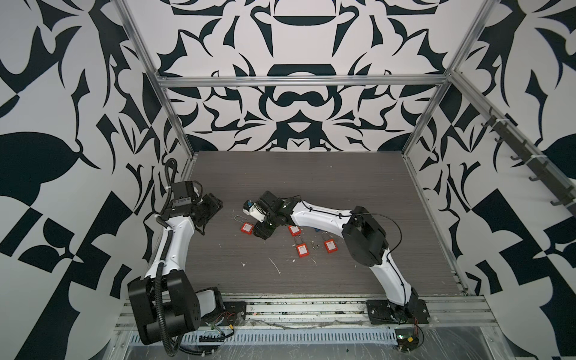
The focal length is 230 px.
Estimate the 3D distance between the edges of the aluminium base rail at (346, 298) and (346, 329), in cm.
9.0
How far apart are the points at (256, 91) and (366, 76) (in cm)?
48.3
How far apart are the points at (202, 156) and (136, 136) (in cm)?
40.6
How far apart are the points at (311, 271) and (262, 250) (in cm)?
20.5
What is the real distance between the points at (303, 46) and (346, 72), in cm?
21.6
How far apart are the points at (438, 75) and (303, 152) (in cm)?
69.1
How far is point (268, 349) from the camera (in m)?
0.696
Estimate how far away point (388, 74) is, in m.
0.965
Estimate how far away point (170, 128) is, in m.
1.108
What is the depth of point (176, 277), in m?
0.417
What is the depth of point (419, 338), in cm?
70.8
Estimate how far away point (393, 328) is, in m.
0.732
